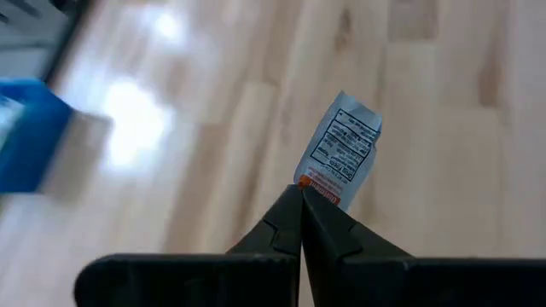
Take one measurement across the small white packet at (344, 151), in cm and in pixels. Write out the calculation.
Physical size ≈ 2.7 cm
Opposite edges: (314, 134), (371, 166)
Size in pixels = √((371 − 314)² + (166 − 134)²) = 65 px
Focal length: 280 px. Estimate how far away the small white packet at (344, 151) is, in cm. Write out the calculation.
Distance from the camera = focal length × physical size / size in pixels = 280 × 2.7 / 65 = 11.6 cm
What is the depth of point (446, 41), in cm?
23.1
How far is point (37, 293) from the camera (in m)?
0.300
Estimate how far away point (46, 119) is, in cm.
36.0
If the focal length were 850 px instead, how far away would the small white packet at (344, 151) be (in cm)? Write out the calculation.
Distance from the camera = focal length × physical size / size in pixels = 850 × 2.7 / 65 = 35.3 cm
